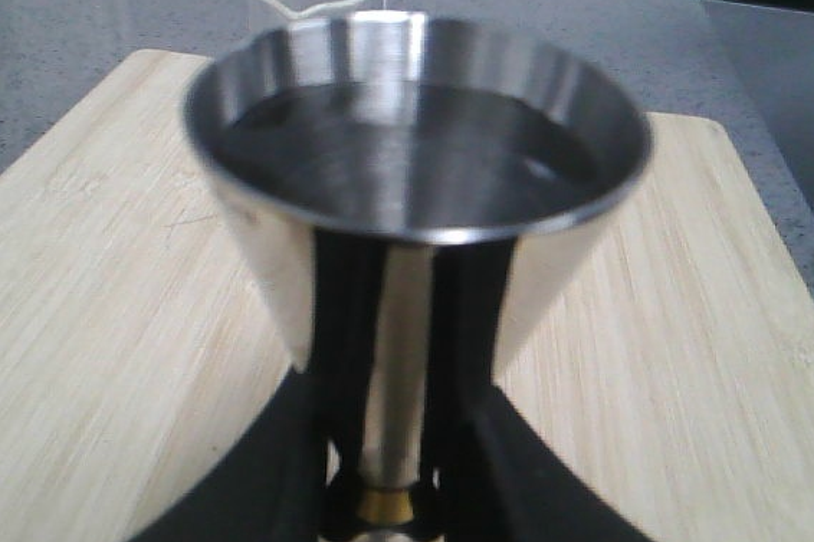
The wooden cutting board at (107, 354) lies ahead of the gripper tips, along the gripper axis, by 6.8 centimetres.
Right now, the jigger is 4.0 centimetres from the gripper tips.
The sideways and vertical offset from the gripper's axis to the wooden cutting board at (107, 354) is 7.4 centimetres to the left and 3.2 centimetres down.
